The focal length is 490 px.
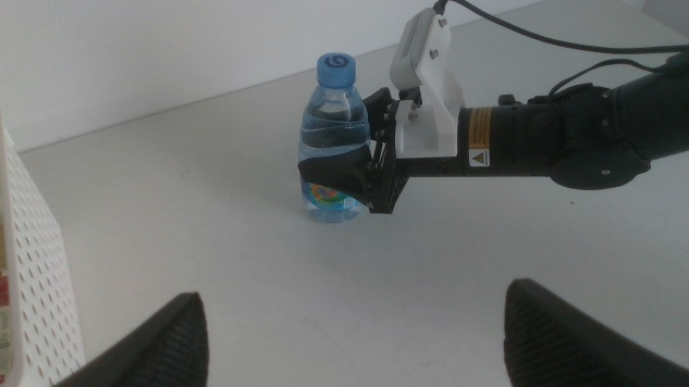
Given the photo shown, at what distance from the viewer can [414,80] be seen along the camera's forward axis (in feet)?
1.150

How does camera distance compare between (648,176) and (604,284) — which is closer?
(604,284)

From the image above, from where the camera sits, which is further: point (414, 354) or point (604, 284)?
point (604, 284)

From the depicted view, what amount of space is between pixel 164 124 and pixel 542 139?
0.444m

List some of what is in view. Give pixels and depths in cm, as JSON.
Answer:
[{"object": "bottle", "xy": [335, 146], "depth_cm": 40.8}]

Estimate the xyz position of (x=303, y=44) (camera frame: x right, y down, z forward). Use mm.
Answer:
(-53, -193, 639)

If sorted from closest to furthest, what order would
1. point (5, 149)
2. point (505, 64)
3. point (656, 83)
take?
1. point (656, 83)
2. point (5, 149)
3. point (505, 64)

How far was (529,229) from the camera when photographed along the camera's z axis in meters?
0.478

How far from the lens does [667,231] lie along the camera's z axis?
47.1 cm

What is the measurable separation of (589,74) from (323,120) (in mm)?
421

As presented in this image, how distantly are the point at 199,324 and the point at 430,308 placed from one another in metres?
0.341

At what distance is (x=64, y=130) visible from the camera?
58.6 centimetres

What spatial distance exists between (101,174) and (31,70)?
12.7 cm

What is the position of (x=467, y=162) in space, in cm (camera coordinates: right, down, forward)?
(9.5, -2.4, 38.0)

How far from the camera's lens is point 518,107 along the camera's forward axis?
37.4 cm

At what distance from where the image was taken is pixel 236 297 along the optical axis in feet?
1.445

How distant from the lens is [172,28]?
554mm

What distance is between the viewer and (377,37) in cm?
68.2
